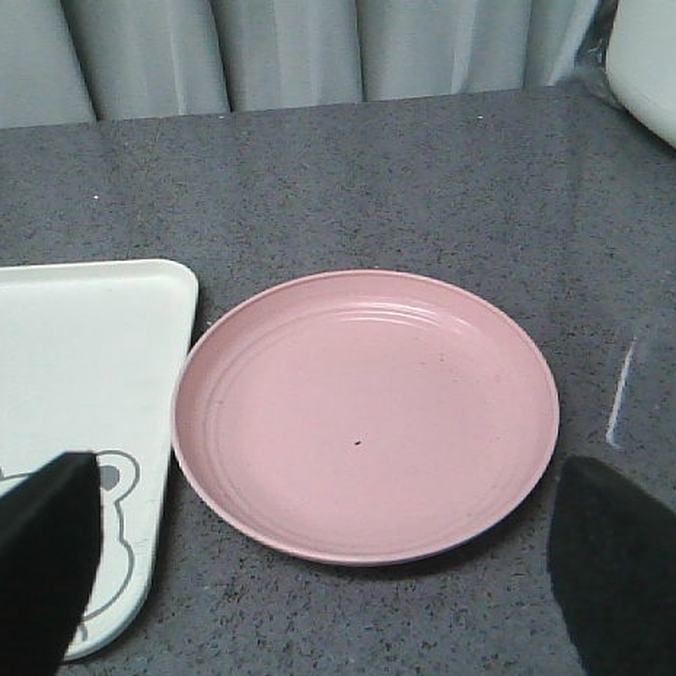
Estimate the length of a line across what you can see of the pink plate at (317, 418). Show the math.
Real size ≈ 19.0 cm
Opposite edges: (174, 418), (557, 418)
Size in the image = 557 - 174 = 383 px
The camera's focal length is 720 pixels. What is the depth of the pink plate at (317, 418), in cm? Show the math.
Depth = focal length × real size / size in the image = 720 × 19.0 / 383 = 35.7 cm
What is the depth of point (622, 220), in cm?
52.6
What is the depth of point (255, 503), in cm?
34.2
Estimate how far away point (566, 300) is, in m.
0.461
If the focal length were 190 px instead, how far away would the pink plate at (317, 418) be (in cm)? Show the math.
Depth = focal length × real size / size in the image = 190 × 19.0 / 383 = 9.4 cm
